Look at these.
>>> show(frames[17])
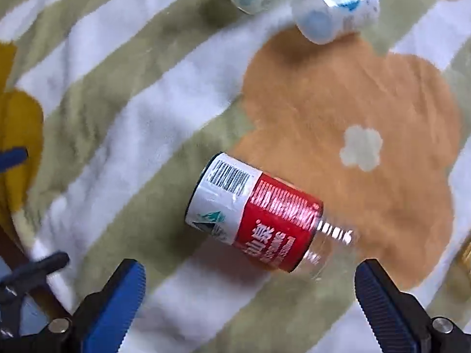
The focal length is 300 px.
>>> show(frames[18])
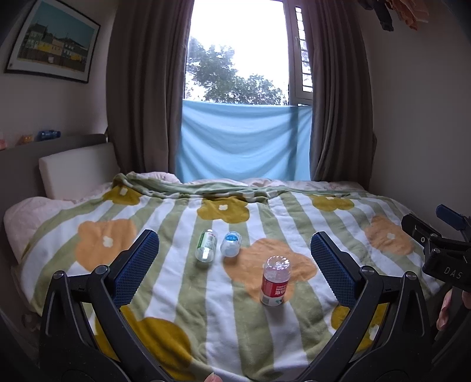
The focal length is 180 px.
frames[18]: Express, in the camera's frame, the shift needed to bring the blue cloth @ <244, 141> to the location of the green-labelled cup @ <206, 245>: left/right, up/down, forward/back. Left: 15.8 centimetres / down: 49.7 centimetres / back: 83.3 centimetres
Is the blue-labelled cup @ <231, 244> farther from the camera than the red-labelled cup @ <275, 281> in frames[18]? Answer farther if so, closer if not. Farther
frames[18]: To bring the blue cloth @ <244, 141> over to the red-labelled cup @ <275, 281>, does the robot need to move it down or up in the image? Down
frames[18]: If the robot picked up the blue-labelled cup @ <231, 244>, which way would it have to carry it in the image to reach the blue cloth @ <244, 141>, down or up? Up
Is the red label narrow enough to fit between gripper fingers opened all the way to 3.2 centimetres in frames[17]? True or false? False
